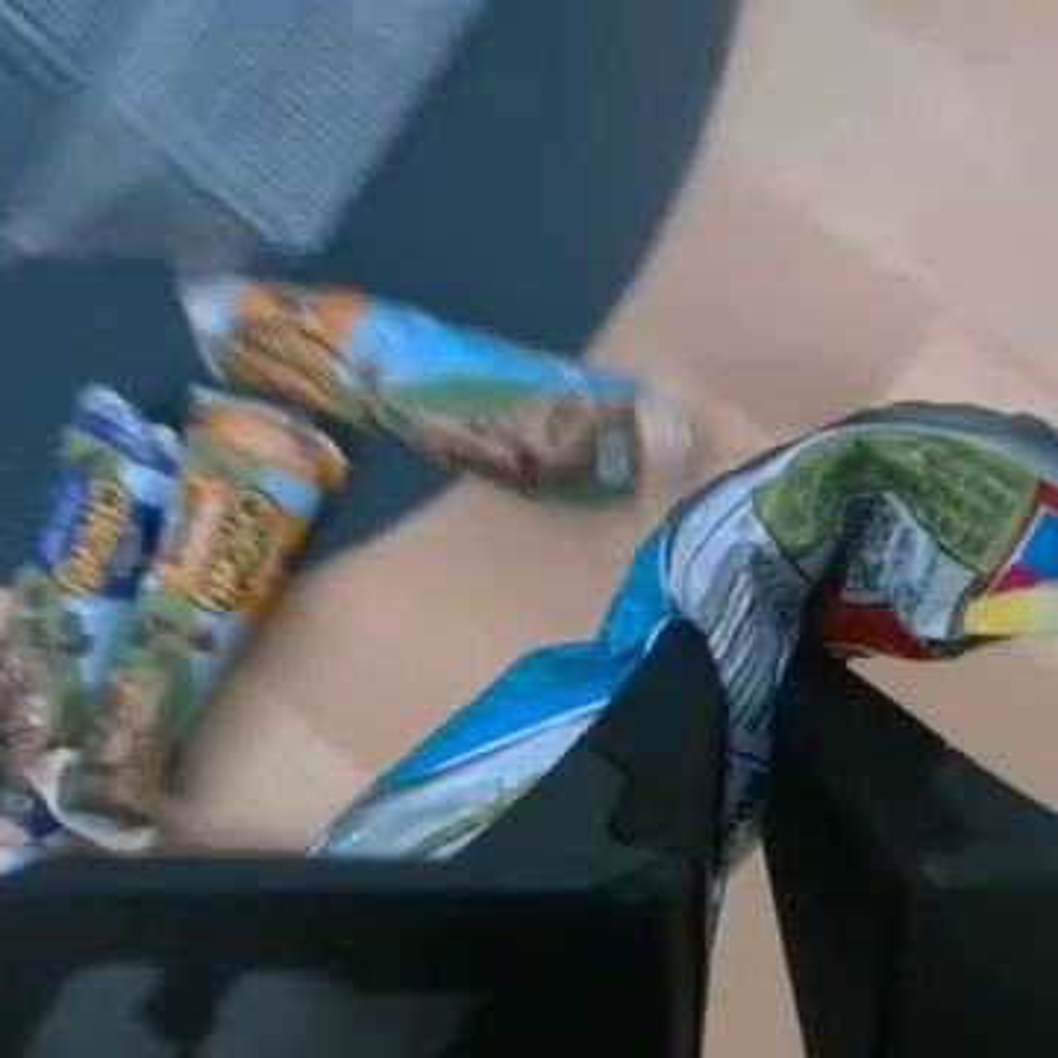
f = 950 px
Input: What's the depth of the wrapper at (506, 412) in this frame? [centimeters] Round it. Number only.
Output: 22
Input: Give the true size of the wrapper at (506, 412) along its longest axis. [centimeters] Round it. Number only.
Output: 14
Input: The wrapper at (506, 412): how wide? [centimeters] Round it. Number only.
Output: 3
